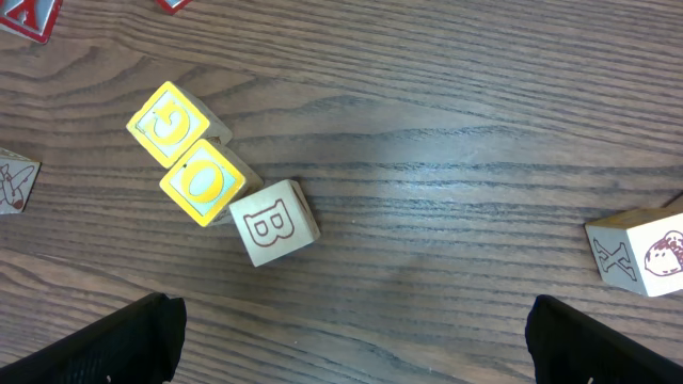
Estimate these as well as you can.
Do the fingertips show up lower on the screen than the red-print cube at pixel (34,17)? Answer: Yes
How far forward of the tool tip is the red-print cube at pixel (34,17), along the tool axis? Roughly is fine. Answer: 14 centimeters
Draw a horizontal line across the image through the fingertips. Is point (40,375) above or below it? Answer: Below
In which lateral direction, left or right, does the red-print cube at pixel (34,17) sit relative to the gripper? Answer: Left
